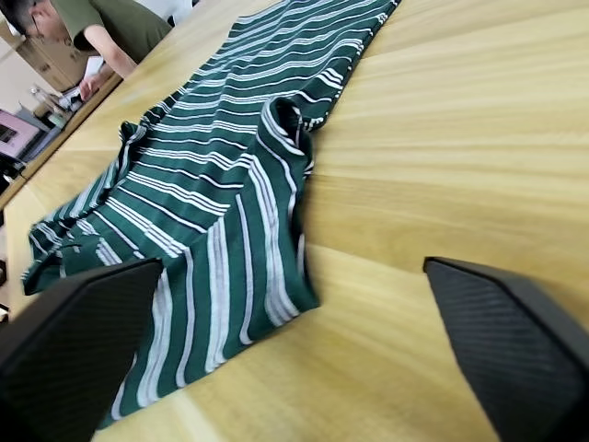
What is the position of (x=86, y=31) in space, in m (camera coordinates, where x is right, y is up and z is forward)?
(-0.719, 0.713, 0.950)

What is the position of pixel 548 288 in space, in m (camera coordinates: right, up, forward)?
(0.084, -0.017, 0.092)

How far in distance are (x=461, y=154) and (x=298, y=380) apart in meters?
0.13

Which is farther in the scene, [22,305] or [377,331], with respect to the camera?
[22,305]

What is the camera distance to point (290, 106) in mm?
196

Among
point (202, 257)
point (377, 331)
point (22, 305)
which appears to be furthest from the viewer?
point (22, 305)

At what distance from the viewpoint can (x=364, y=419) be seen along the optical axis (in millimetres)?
100

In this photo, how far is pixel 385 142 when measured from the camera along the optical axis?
0.530 feet

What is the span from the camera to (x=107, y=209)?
32.5 centimetres

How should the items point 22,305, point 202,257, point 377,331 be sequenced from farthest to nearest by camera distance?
point 22,305, point 202,257, point 377,331

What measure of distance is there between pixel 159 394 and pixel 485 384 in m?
0.15

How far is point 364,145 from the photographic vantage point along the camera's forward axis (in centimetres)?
16.8

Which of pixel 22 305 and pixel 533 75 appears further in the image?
pixel 22 305

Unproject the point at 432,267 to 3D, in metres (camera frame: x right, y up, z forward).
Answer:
(0.043, -0.009, 0.088)

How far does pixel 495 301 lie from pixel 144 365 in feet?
0.59

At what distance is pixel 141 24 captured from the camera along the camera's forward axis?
1.06m

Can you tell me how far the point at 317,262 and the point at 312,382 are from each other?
5.5 cm

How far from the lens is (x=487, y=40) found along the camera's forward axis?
0.16m

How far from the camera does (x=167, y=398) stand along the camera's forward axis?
0.15 m

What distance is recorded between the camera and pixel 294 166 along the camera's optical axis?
17.7cm

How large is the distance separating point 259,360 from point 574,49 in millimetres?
210

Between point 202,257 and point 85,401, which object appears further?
point 202,257

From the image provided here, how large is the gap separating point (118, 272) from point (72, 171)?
0.65m
